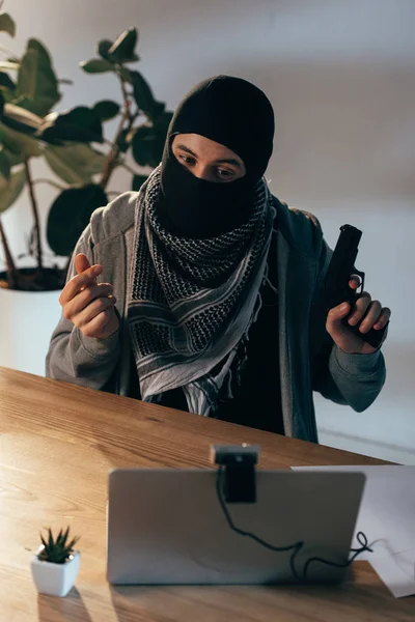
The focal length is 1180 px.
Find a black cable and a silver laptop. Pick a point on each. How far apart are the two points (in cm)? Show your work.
Black cable: at (286, 547), depth ≈ 164.3 cm
Silver laptop: at (206, 539), depth ≈ 163.1 cm
Offset across the image ≈ 11.2 cm
Depth offset = 164.3 − 163.1 = 1.2 cm
Total distance = √(offset across the image² + depth offset²) = √(11.2² + 1.2²) = 11.3 cm
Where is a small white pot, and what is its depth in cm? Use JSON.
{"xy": [55, 575], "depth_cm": 159.5}
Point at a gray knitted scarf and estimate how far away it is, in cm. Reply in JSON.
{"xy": [194, 300], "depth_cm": 247.3}
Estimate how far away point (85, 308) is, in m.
2.202
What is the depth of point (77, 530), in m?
1.749
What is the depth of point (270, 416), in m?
2.498
